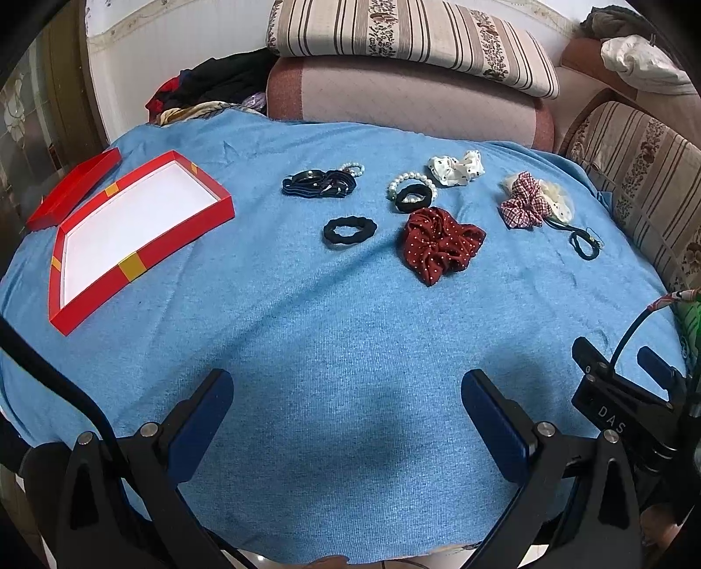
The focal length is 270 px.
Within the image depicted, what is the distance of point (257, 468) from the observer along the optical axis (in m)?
0.145

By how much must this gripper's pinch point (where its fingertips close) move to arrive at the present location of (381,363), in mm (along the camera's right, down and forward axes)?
(25, 15, 66)

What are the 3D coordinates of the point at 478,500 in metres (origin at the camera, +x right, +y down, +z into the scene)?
(0.091, 0.141, 0.132)

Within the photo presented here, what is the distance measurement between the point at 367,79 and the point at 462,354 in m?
0.620

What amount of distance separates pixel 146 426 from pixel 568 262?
44.8cm

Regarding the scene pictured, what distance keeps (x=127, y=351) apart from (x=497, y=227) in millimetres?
442

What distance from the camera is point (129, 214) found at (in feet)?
0.949

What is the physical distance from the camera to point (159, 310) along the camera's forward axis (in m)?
0.210

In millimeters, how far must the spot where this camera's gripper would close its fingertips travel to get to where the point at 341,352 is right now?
70

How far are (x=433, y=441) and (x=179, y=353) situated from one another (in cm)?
20.4

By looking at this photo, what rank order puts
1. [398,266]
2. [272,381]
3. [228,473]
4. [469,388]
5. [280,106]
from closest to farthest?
[469,388], [228,473], [272,381], [398,266], [280,106]

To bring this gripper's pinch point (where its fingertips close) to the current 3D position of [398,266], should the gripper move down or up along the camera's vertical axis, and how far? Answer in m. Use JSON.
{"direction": "up", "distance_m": 0.065}

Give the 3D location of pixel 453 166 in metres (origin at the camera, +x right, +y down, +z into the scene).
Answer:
(0.155, -0.194, 0.346)

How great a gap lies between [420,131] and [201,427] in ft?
2.297

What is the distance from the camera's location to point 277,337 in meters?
0.203

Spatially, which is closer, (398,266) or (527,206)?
(398,266)

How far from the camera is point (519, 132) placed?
51.8 centimetres

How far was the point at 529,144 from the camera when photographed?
534 millimetres

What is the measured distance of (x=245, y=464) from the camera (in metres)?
0.145

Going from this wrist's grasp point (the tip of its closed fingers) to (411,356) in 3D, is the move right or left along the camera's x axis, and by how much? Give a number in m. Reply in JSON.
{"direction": "right", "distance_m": 0.049}

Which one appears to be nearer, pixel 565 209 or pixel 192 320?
pixel 192 320

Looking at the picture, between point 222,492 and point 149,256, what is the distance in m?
0.238

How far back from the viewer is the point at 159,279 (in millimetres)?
233

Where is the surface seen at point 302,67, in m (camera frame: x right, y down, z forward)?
(-0.111, -0.555, 0.471)

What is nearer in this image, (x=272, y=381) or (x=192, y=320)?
(x=272, y=381)

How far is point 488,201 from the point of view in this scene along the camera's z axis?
342 millimetres

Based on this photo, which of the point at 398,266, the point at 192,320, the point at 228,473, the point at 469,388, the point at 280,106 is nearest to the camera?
the point at 469,388
